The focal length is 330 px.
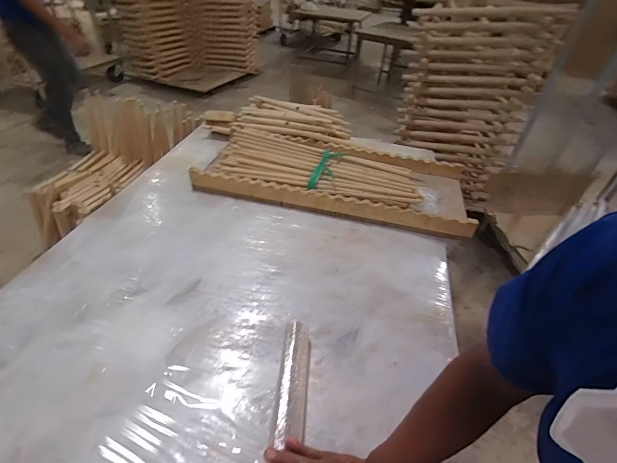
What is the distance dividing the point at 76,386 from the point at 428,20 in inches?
82.10

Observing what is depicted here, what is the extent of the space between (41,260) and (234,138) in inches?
26.24

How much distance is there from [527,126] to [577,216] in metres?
0.586

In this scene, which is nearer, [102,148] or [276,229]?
[276,229]

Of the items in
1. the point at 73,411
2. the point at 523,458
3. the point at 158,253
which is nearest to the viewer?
the point at 73,411

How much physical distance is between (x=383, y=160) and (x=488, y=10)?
102.9cm

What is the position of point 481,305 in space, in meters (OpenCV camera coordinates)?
(0.922, 0.392, 1.736)

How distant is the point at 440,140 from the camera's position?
7.007 ft

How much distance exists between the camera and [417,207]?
0.940 metres

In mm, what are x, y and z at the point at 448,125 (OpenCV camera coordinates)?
(897, -679, 2094)

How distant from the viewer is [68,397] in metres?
0.560

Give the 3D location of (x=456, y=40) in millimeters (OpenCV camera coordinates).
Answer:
(778, -1004, 1709)

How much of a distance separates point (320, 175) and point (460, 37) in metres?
1.298

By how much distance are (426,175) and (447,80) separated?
1.121 metres

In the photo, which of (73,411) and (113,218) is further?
(113,218)

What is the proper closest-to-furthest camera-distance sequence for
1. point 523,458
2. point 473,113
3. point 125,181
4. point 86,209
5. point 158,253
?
1. point 158,253
2. point 523,458
3. point 86,209
4. point 125,181
5. point 473,113

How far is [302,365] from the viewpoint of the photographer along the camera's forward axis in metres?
0.602

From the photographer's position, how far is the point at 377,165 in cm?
109.3

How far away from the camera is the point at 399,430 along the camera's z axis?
472 mm

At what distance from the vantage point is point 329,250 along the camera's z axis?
889 millimetres

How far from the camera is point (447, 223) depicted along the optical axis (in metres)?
0.941

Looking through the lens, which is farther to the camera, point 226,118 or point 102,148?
point 102,148

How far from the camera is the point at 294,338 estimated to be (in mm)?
633
